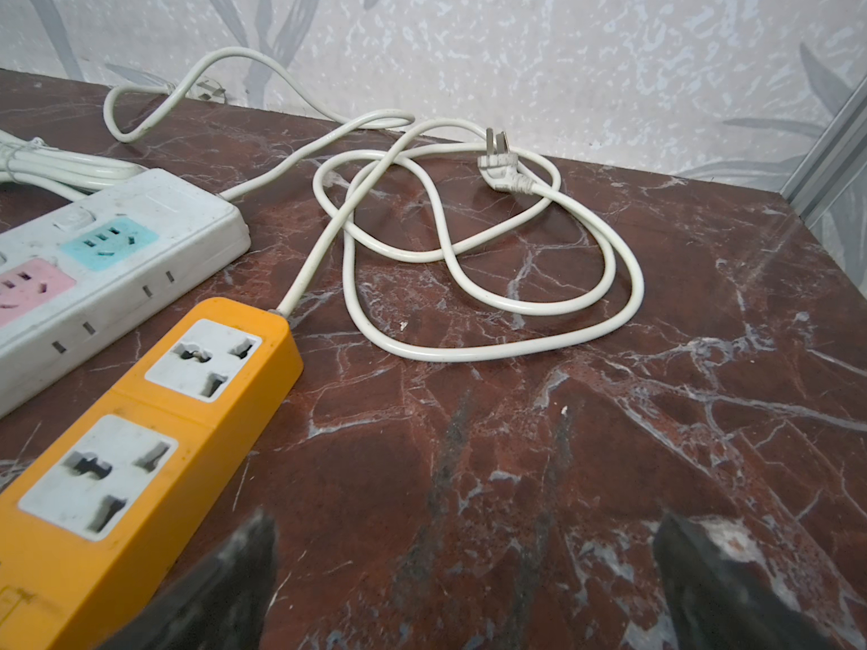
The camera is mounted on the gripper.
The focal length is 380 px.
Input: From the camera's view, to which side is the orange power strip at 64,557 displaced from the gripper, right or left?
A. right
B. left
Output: B.
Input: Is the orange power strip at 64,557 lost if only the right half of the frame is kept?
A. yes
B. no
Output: A.
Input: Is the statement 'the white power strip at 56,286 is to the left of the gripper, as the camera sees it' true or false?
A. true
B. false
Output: A.
